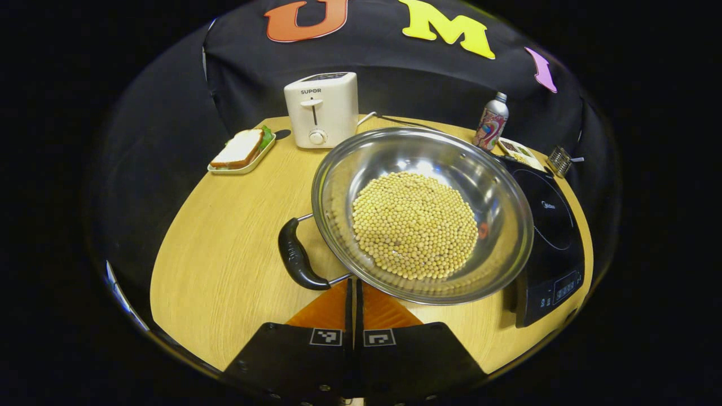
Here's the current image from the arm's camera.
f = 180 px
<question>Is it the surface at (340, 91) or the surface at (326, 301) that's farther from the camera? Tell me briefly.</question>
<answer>I think the surface at (340, 91).</answer>
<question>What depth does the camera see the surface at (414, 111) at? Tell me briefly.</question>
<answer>I'd say 512 millimeters.</answer>
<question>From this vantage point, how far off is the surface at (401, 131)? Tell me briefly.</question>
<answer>Maybe 234 millimeters.</answer>
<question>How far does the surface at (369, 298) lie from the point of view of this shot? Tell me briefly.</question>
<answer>114 millimeters.</answer>
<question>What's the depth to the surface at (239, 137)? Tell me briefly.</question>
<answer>About 304 millimeters from the camera.</answer>
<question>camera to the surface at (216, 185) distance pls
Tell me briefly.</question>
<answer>268 millimeters or so.</answer>
